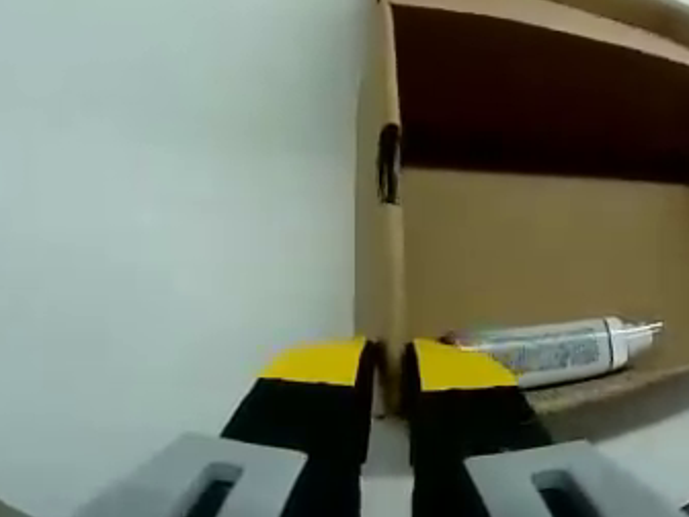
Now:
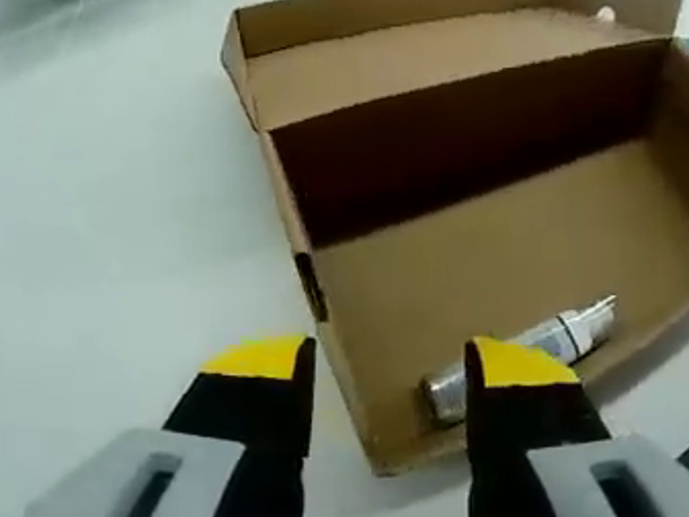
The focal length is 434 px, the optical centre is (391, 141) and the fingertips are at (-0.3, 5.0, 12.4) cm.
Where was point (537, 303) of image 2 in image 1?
[589, 299]
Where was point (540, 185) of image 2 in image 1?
[615, 190]
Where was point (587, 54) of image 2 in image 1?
out of view
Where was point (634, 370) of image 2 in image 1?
[654, 407]
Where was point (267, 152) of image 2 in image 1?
[384, 24]
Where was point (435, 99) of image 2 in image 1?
[554, 50]
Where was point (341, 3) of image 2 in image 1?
out of view
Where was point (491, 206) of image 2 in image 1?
[566, 189]
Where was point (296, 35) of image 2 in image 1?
out of view
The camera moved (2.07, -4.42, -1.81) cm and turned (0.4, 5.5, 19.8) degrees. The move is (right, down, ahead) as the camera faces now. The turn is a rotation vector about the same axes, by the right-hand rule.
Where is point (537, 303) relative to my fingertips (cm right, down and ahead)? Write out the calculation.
Same point in image 1: (589, 299)
Lens distortion: too large to triangulate
Estimated depth ≈ 23.8 cm
Right of the camera ≈ 8.7 cm
Down from the camera ≈ 9.8 cm
From the fingertips = (right, down, depth) - fingertips = (8.7, 9.8, 23.8) - (-0.3, 5.0, 12.4) = (9.0, 4.8, 11.4) cm
Between the fingers? no
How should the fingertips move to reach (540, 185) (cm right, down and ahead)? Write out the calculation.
Same point in image 1: (615, 190)
Lens distortion: too large to triangulate
Estimated depth ≈ 28.8 cm
Right of the camera ≈ 10.3 cm
Down from the camera ≈ 3.0 cm
From the fingertips = (right, down, depth) - fingertips = (10.3, 3.0, 28.8) - (-0.3, 5.0, 12.4) = (10.6, -2.0, 16.4) cm
Between the fingers? no
